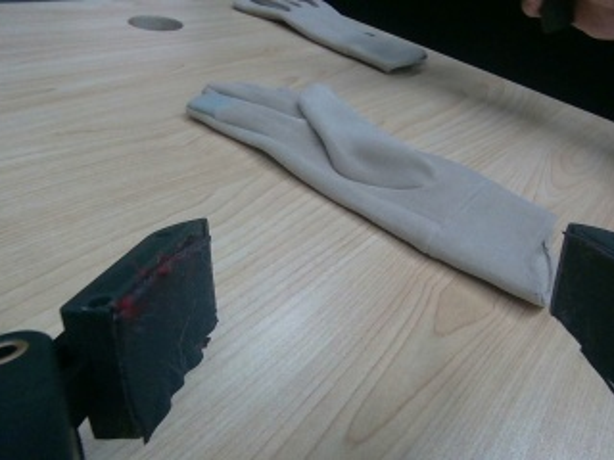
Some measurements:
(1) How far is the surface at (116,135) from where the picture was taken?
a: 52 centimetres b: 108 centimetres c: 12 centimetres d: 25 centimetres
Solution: d
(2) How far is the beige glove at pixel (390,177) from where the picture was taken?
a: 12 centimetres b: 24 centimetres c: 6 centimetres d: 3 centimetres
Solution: b
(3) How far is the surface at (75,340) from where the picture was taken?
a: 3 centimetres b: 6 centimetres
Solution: b
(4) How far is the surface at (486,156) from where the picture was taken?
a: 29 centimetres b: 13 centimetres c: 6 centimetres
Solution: a
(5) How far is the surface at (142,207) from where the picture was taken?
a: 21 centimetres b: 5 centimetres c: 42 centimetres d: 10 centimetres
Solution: a
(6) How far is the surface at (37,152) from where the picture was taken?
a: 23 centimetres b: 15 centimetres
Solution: a
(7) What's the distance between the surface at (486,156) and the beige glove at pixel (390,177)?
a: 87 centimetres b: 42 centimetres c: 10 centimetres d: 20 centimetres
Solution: c
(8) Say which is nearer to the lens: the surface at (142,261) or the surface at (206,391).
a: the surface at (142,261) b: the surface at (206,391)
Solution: a
